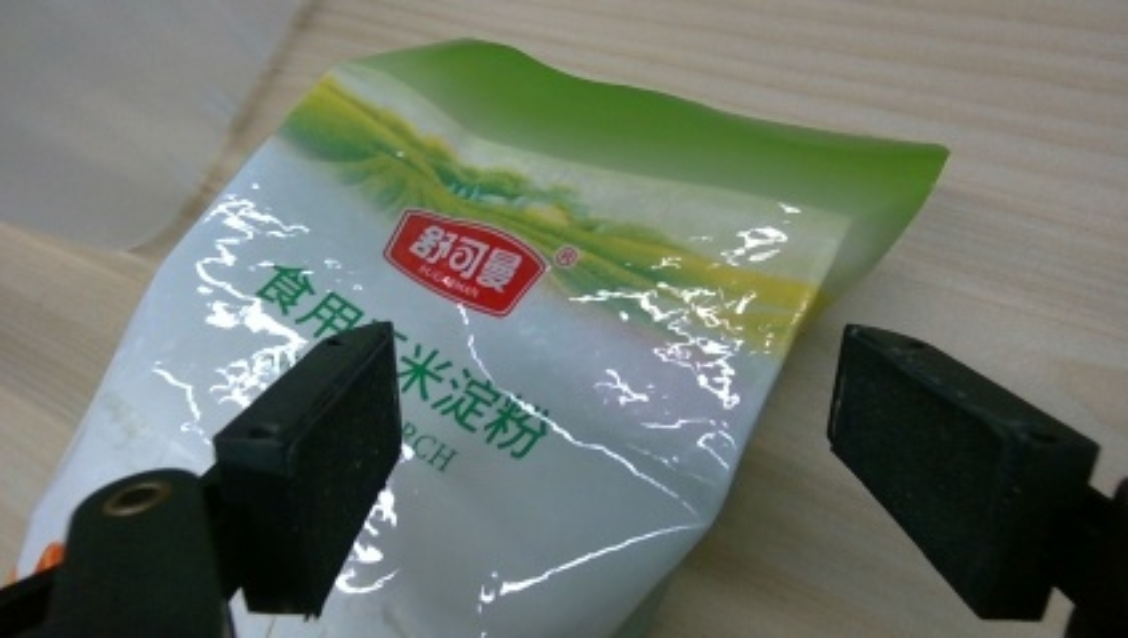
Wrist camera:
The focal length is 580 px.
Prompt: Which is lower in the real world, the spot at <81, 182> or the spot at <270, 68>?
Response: The spot at <270, 68>

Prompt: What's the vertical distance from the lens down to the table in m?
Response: About 0.15 m

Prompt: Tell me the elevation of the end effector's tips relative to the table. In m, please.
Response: About 0.04 m

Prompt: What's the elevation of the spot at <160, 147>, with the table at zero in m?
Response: About 0.02 m

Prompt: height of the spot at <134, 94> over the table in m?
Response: About 0.03 m

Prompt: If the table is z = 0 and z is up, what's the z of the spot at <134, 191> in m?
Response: About 0.02 m

